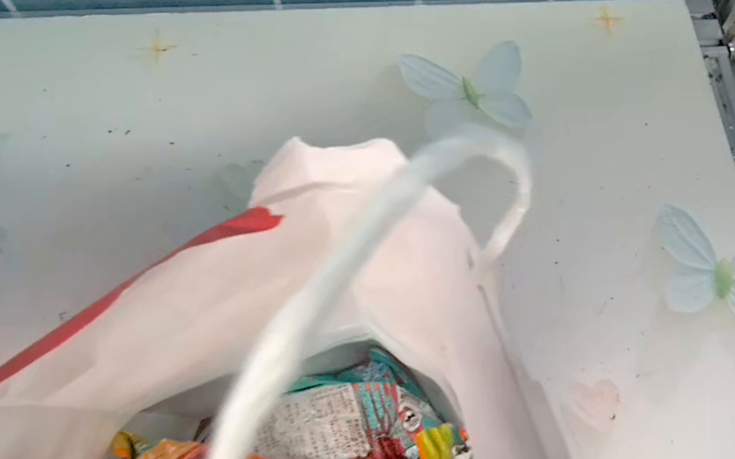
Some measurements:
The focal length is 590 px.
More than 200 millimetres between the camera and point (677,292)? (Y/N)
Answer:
Y
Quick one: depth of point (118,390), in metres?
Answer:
0.245 metres.
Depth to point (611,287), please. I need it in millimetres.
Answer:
That's 412 millimetres.
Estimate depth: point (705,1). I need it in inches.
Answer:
Close to 21.3 inches.
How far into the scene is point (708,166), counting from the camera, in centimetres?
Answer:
The depth is 44.9 centimetres.
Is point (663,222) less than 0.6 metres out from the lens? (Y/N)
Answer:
Y
